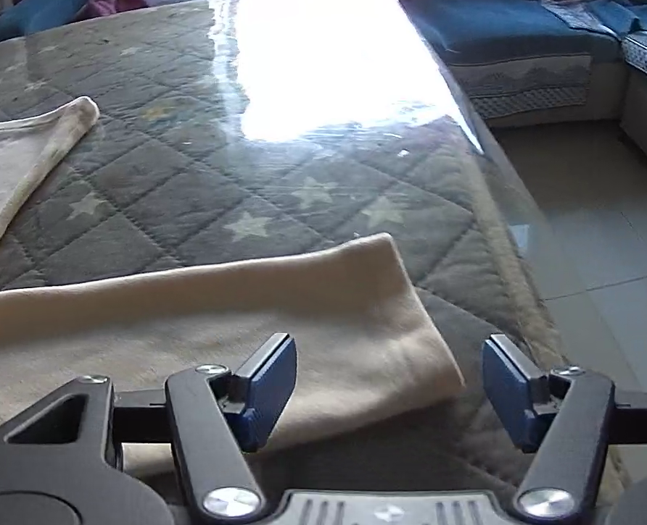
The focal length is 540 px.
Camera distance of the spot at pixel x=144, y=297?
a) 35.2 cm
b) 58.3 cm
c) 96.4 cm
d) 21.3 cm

d)

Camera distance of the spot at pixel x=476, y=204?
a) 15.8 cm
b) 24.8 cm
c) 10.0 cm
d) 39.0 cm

b)

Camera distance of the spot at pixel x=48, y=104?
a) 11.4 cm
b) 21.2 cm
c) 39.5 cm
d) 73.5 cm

c)

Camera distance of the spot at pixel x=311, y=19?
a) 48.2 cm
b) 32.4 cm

a)

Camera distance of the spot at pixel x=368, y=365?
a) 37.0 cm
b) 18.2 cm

b)

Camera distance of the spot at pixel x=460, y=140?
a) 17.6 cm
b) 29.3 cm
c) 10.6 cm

b)

